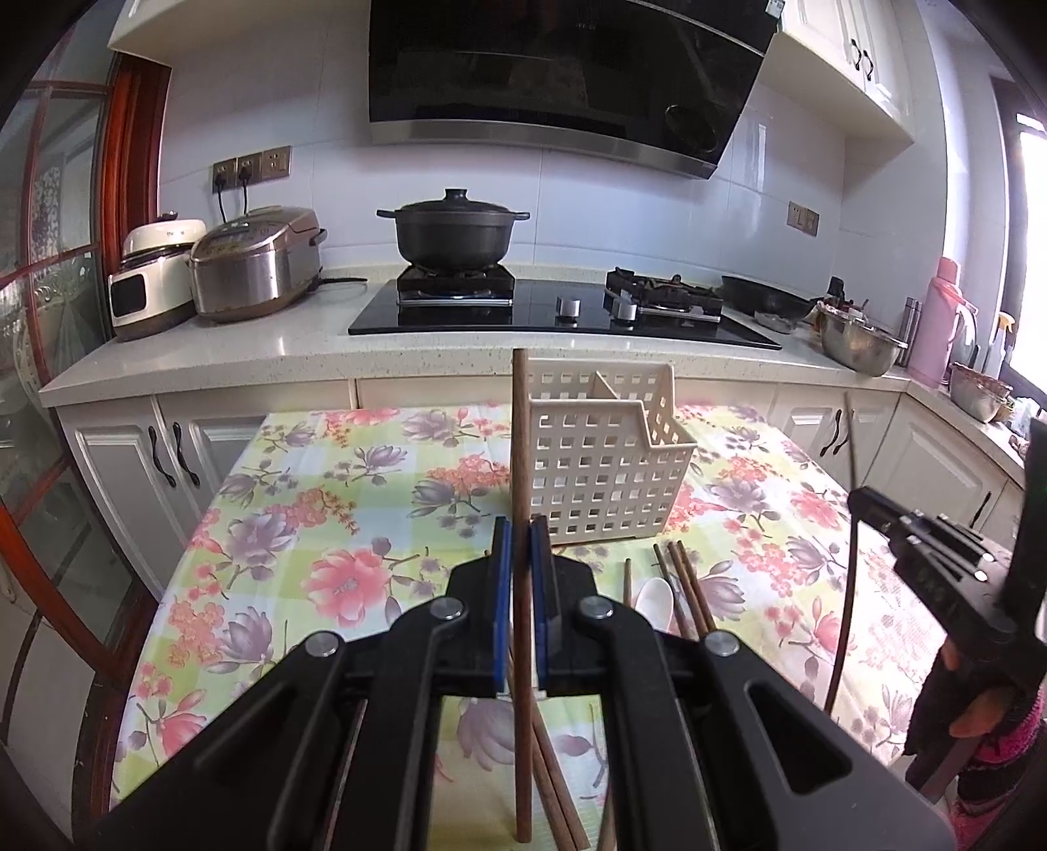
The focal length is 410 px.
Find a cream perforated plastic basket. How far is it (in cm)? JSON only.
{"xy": [608, 453], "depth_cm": 30.2}
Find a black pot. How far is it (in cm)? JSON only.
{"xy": [452, 234], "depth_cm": 63.7}
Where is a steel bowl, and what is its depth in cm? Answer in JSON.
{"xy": [856, 344], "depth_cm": 64.4}
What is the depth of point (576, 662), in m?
0.064
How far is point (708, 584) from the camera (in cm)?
31.6
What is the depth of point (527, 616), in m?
0.116
